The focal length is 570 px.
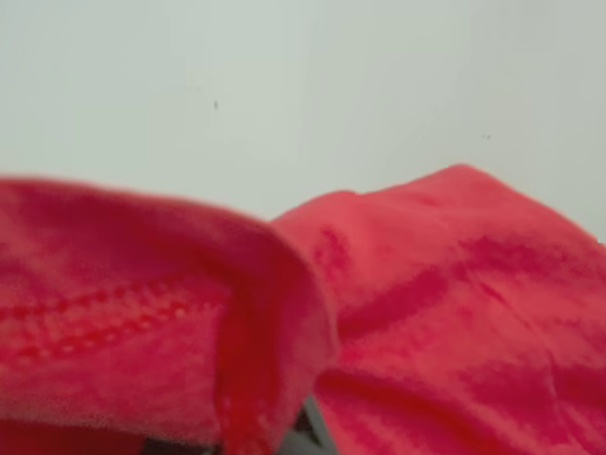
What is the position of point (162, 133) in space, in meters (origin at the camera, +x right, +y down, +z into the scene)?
(-0.160, -0.108, 0.660)

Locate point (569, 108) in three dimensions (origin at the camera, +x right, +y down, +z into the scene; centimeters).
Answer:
(50.1, -22.0, 119.3)

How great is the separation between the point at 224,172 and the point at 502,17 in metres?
0.551

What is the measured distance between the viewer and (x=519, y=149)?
3.704ft

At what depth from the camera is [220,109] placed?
70.4 centimetres

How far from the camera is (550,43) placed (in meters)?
1.099

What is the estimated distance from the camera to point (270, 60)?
0.733 meters

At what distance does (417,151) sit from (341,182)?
0.526 ft

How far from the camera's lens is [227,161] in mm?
726

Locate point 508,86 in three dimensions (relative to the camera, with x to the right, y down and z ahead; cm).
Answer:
(34.1, -23.2, 105.2)

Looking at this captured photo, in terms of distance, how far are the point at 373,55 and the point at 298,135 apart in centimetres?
15.9

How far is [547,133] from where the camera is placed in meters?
1.173

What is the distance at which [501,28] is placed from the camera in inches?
39.43

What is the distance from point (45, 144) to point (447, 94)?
0.626m

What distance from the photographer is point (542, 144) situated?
46.05 inches

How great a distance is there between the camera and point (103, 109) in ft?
1.999
